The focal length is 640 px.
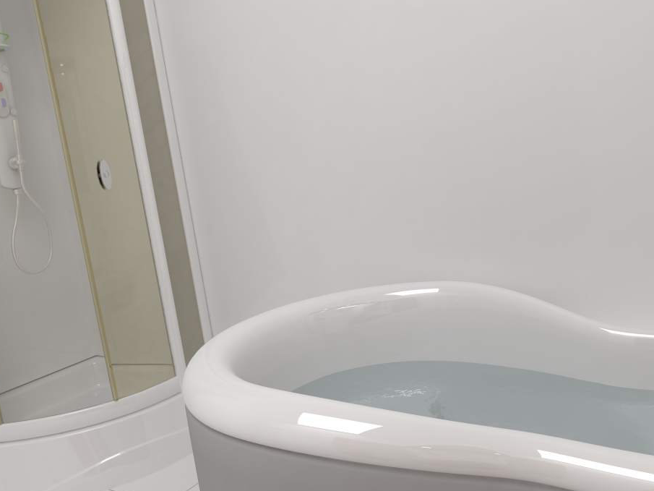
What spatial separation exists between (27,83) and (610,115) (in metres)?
2.53

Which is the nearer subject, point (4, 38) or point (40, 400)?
point (4, 38)

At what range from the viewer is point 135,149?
7.81ft

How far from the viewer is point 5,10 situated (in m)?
2.89

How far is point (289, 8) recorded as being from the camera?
218cm

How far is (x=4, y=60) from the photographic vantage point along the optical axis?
2697mm

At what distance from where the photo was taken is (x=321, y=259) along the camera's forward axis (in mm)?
2315

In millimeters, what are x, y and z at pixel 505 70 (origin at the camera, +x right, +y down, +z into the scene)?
(503, -493, 1818)

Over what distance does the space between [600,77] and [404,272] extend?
2.72ft

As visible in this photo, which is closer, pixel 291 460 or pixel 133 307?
pixel 291 460

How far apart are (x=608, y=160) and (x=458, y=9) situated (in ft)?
1.98

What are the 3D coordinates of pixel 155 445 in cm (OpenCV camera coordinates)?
(-65, 75, 239)

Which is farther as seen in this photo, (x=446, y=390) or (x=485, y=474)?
(x=446, y=390)

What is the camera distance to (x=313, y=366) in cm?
189

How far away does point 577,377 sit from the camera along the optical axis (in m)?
1.63

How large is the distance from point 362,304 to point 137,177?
1.02 meters

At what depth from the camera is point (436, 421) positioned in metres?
1.11

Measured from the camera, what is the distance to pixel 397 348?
1.96 meters

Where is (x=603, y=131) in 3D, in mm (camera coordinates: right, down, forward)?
(729, -302, 1711)

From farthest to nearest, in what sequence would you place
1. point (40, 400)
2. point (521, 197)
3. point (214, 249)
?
point (40, 400) > point (214, 249) > point (521, 197)

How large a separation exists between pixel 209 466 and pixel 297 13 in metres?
1.51

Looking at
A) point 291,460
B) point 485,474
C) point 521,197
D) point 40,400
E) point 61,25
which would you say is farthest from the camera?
point 40,400

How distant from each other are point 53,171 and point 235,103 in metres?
1.20
